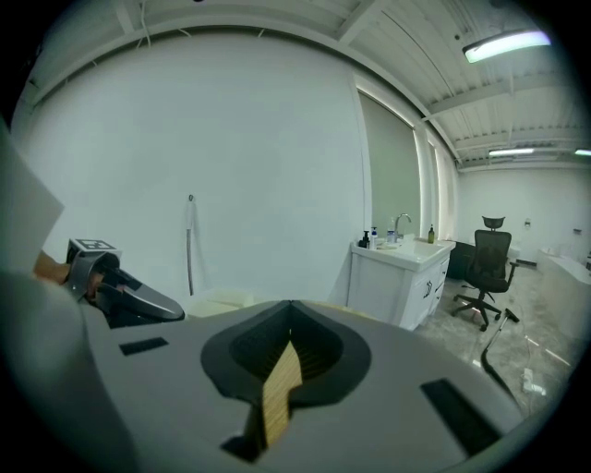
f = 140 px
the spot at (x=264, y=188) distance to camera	72.4 centimetres
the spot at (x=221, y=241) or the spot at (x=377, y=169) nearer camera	the spot at (x=221, y=241)
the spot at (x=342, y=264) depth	95.3 centimetres
